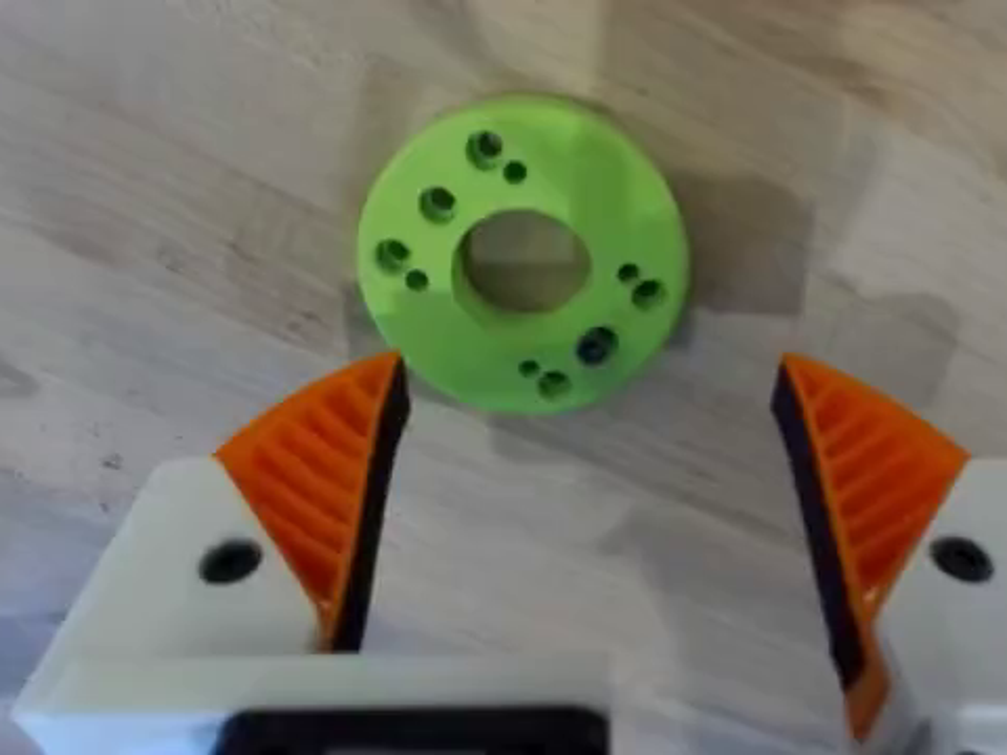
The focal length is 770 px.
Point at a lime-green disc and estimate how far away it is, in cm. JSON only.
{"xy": [523, 154], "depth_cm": 18.9}
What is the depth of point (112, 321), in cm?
23.5
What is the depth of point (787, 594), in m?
0.282
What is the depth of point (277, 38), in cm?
19.6
